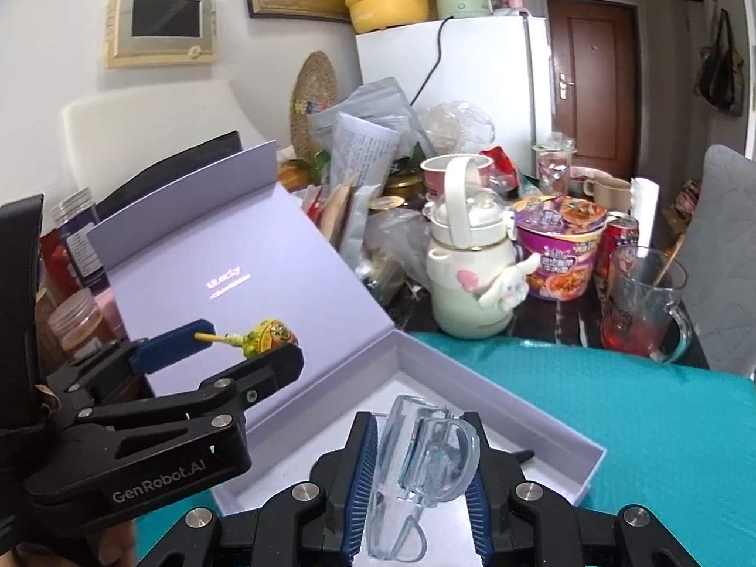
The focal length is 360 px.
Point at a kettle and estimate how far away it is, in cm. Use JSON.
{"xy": [475, 274], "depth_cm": 34.7}
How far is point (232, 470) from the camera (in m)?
0.098
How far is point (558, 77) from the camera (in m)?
2.762
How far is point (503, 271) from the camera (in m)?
0.350
